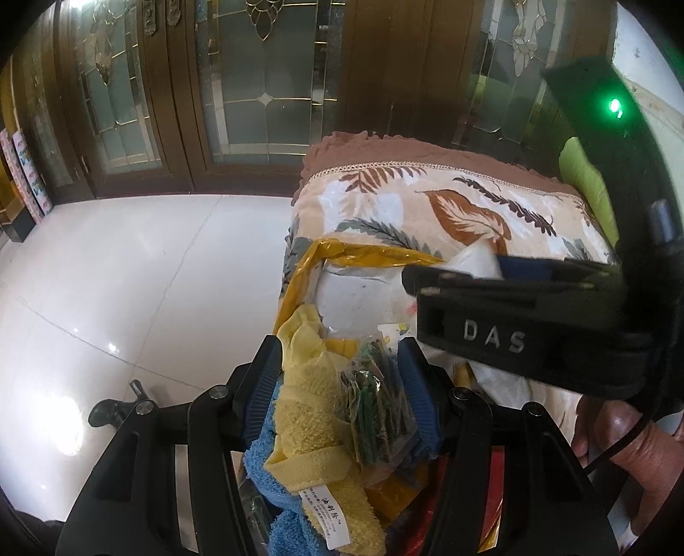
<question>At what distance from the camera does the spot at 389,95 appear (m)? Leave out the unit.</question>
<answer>0.673</answer>
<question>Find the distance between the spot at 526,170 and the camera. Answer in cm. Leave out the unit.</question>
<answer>49.4</answer>
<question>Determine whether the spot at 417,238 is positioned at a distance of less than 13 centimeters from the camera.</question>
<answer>No</answer>
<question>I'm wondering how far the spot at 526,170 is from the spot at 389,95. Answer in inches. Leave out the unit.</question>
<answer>18.6</answer>
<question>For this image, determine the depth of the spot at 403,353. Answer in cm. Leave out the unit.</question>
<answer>10.8</answer>
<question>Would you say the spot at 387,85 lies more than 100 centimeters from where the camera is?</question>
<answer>No</answer>
